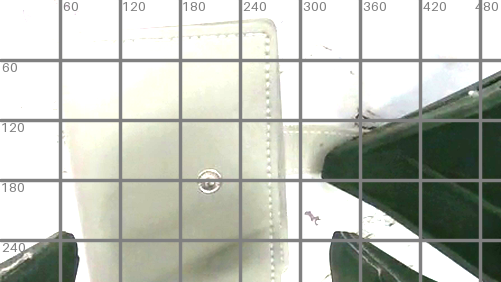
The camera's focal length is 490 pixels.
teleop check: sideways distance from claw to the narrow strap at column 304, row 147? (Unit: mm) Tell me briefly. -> 39 mm to the right.
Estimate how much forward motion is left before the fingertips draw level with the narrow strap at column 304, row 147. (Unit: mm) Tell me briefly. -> About 59 mm, forward only.
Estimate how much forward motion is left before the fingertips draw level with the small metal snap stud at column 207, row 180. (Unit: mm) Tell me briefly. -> 30 mm along the approach axis.
